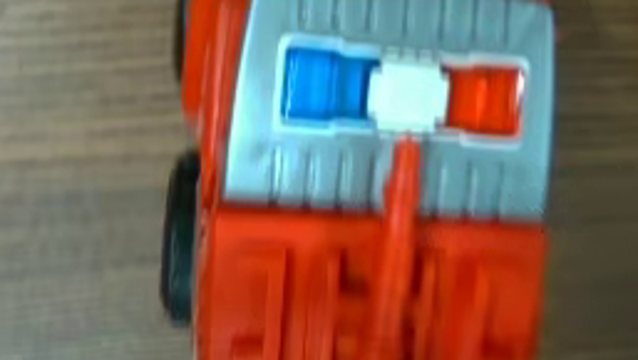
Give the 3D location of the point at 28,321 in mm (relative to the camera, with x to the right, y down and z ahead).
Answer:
(-62, 30, 175)

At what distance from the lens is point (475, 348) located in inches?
4.18

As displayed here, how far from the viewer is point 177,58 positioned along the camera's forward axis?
162 mm

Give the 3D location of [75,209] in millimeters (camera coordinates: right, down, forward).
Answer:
(-50, 6, 169)

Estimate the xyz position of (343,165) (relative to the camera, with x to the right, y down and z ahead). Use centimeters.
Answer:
(0.3, -0.2, 10.0)

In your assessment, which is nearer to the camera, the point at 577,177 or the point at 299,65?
the point at 299,65

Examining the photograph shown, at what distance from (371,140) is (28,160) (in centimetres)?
9.5

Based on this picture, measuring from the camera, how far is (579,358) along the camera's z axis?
0.18 metres

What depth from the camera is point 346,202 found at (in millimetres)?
102

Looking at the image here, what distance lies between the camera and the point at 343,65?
0.10m

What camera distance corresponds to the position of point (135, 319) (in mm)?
176

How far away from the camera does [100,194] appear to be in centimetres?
16.9

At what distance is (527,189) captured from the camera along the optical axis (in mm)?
103

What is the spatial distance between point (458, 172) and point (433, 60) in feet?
0.05

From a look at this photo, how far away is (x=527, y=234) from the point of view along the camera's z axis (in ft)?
0.34

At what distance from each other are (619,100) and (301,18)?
3.90 inches

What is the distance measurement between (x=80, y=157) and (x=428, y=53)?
94 mm

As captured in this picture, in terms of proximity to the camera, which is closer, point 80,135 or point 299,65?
point 299,65

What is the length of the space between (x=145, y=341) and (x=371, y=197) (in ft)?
0.31

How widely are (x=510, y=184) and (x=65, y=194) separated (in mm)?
102
